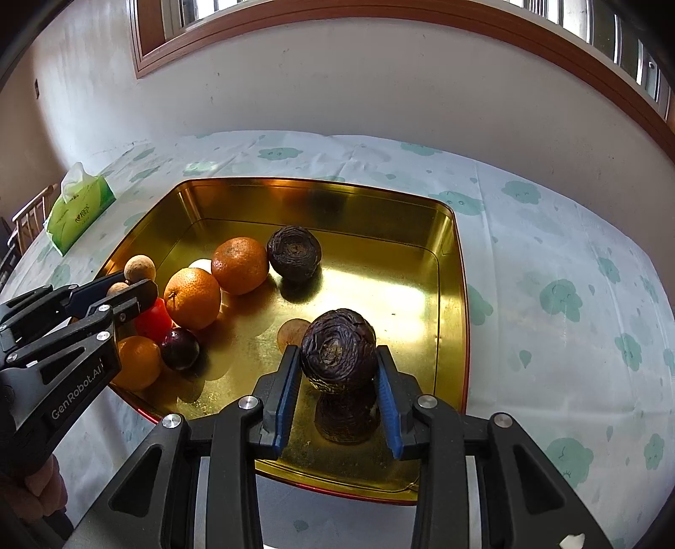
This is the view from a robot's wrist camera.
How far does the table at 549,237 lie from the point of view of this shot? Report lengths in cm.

Approx. 22.0 cm

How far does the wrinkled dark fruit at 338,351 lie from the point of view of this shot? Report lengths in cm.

Approx. 10.6 cm

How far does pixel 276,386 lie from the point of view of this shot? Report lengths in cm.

Approx. 8.6 cm

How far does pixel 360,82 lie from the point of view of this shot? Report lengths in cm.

Approx. 37.5 cm

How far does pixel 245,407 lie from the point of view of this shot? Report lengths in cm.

Approx. 7.3 cm

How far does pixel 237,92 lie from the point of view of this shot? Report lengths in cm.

Approx. 45.2 cm

